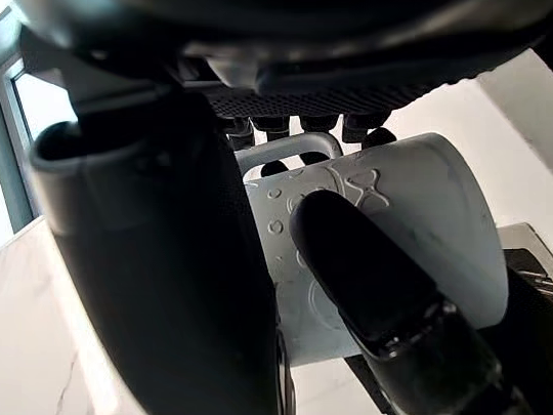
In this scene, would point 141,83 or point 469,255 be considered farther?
point 469,255

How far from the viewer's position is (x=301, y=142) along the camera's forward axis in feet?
0.419

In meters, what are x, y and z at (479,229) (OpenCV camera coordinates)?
(0.055, 0.006, 0.080)

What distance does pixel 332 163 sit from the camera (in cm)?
9.9

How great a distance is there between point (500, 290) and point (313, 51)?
7.6cm

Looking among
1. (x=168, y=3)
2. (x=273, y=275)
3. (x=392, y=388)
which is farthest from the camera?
(x=273, y=275)

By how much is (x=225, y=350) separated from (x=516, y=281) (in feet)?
0.260

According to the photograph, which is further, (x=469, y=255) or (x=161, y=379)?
(x=469, y=255)

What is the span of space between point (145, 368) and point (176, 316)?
0.43 inches

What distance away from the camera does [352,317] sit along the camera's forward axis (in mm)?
62

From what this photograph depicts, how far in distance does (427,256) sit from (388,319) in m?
0.030

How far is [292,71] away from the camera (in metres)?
0.052

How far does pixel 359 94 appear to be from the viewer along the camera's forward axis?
0.068 m

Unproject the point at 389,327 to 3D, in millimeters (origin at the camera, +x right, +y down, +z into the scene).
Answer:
(22, 23, 60)

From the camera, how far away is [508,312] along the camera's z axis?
0.077 m

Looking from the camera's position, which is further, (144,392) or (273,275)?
(273,275)

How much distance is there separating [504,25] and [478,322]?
0.225 feet

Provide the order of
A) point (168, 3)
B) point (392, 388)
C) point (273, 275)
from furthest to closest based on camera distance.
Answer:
point (273, 275)
point (392, 388)
point (168, 3)

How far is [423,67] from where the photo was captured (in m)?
0.049

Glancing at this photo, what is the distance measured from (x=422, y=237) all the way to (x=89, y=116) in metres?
0.080

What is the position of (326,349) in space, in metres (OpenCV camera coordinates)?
(0.014, 0.040, 0.087)

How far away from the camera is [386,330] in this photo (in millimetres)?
60

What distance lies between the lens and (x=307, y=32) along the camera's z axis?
0.044 m
